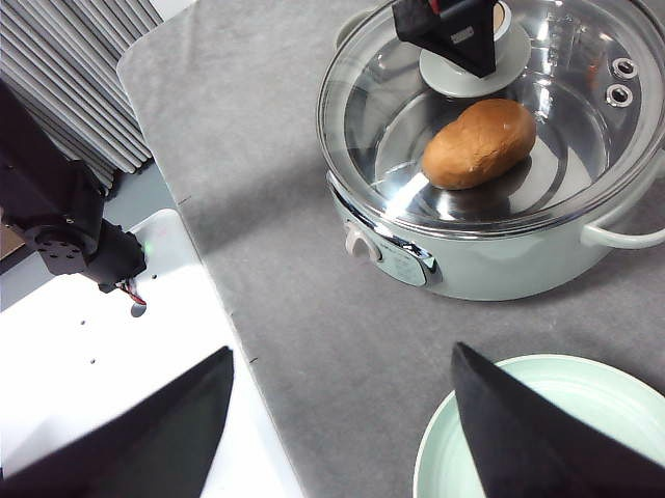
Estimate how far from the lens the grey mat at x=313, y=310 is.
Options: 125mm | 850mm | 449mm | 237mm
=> 449mm
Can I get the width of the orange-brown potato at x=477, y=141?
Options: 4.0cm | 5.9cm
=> 5.9cm
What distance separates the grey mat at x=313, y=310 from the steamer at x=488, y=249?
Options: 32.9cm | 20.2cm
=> 20.2cm
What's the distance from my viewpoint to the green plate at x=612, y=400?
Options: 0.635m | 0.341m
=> 0.341m
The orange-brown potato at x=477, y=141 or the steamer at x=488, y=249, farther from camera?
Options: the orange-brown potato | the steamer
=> the orange-brown potato
